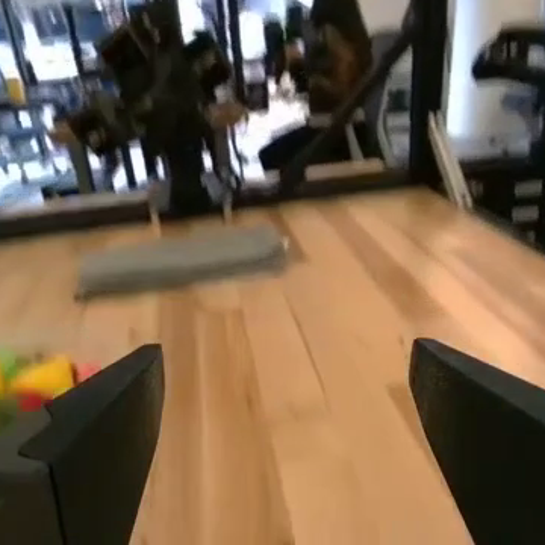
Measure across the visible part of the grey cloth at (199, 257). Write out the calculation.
True size ~ 23.1 cm
Opposite edges: (79, 278), (284, 243)
Size in the image = sqrt((284 - 79)**2 + (278 - 243)**2) = 208 px
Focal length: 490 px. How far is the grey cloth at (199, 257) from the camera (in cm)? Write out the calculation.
Distance from the camera = focal length * true size / size in the image = 490 * 23.1 / 208 = 54.4 cm
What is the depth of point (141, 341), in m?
0.437
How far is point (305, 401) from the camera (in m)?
0.345
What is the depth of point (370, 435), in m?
0.310
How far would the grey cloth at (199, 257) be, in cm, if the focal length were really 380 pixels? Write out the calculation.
Distance from the camera = focal length * true size / size in the image = 380 * 23.1 / 208 = 42.2 cm
